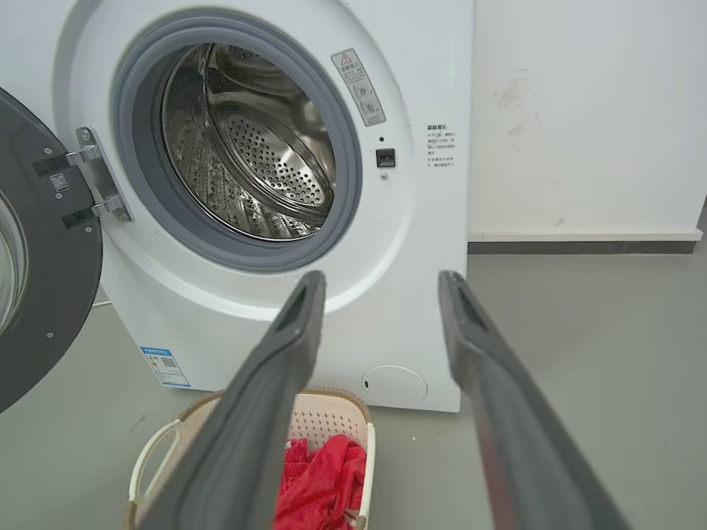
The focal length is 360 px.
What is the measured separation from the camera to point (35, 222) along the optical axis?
47.1 centimetres

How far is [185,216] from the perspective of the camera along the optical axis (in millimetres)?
588

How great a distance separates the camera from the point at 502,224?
103.4 centimetres

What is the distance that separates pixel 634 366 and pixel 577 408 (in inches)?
6.86

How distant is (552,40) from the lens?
2.549 ft

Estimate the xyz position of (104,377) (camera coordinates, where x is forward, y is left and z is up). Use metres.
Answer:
(0.893, 0.595, -0.270)

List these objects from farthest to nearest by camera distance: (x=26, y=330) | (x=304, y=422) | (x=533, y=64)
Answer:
(x=533, y=64) → (x=304, y=422) → (x=26, y=330)

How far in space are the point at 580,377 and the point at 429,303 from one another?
1.373ft

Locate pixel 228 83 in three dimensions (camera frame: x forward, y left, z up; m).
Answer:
(0.794, 0.270, 0.392)

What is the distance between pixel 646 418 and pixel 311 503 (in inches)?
22.99

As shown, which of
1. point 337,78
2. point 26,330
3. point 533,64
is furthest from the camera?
point 533,64

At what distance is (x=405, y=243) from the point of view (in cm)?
46.9

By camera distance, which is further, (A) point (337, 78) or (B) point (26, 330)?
(B) point (26, 330)

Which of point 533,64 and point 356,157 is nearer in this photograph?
point 356,157

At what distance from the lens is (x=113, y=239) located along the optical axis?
23.23 inches

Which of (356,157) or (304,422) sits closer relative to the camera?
(356,157)

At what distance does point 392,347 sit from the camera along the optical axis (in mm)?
580

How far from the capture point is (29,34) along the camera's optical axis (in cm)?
43.6

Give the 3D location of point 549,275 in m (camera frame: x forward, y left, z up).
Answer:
(0.977, -0.539, -0.029)

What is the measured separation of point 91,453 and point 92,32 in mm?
727

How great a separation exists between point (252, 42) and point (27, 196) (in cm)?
33.8

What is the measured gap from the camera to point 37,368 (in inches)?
19.87

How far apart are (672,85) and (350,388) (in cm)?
98.6
